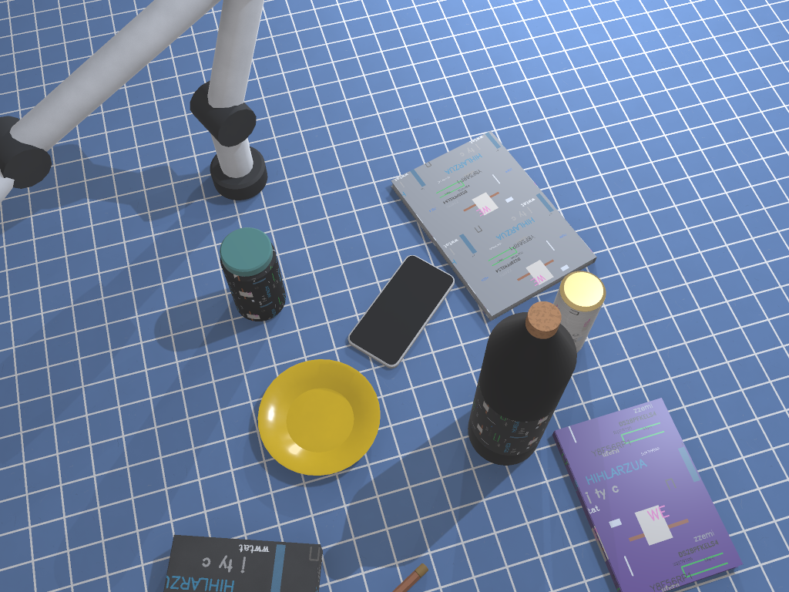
Input: The spot at pixel (x=783, y=51) vs the book located at (x=645, y=499): is the first one farther from the camera?
Output: yes
Input: Judging by depth only, is the spot at pixel (x=678, y=5) nearer to the viewer than the phone located at (x=401, y=311)?
Output: no
Input: Of the two, the spot at pixel (x=257, y=243) and the spot at pixel (x=440, y=218), which one is farther back?
Output: spot at pixel (x=440, y=218)
